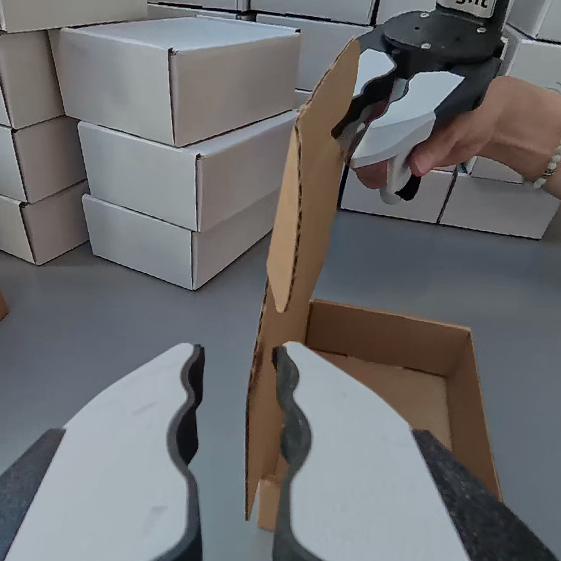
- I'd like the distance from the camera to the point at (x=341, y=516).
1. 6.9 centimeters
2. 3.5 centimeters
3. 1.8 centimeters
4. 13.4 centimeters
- 1
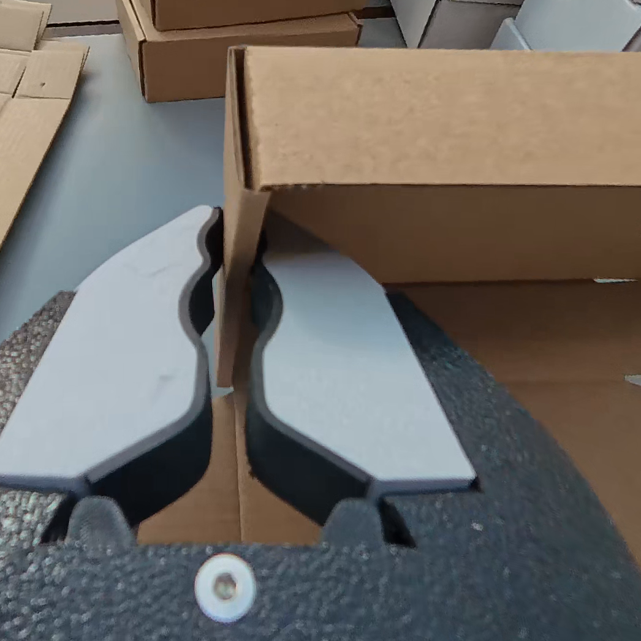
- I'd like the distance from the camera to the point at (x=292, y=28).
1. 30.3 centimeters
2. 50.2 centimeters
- 1
